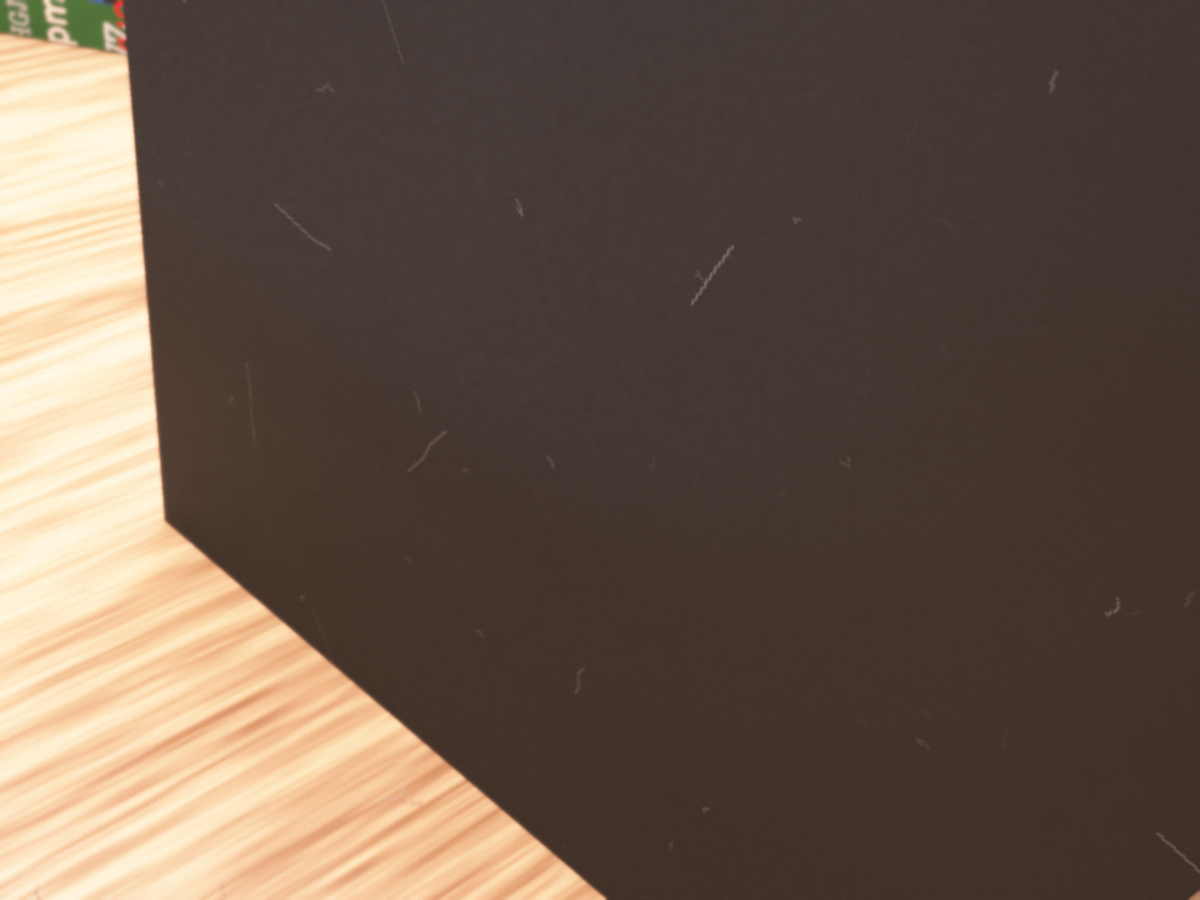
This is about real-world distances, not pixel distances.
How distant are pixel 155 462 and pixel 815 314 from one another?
0.208m

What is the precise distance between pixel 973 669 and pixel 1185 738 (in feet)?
0.085

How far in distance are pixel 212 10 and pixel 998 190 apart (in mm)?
123

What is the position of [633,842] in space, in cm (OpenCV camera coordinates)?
(0.6, 7.3, 24.3)

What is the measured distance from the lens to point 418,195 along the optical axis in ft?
0.615

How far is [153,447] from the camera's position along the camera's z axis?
0.316m

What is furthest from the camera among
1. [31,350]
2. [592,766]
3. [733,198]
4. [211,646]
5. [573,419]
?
[31,350]

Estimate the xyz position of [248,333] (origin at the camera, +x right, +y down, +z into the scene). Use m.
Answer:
(-0.063, -0.021, 0.236)

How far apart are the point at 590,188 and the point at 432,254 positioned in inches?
1.40

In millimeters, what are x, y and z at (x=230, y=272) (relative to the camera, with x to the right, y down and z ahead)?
(-65, -31, 230)

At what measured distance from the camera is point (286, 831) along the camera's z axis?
25.8cm

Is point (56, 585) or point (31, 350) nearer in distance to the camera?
point (56, 585)

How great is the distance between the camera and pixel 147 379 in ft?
1.085

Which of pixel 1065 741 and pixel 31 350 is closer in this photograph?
pixel 1065 741

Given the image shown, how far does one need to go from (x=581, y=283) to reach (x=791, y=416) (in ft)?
0.112

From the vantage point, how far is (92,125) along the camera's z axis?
1.298ft

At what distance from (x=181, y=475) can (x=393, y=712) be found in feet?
0.226

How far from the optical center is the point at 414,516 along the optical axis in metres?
0.232

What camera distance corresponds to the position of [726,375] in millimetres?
167

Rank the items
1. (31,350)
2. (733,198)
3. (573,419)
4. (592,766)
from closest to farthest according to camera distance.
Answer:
(733,198) → (573,419) → (592,766) → (31,350)

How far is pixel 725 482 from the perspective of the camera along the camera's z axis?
178mm

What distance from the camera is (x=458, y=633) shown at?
244 mm
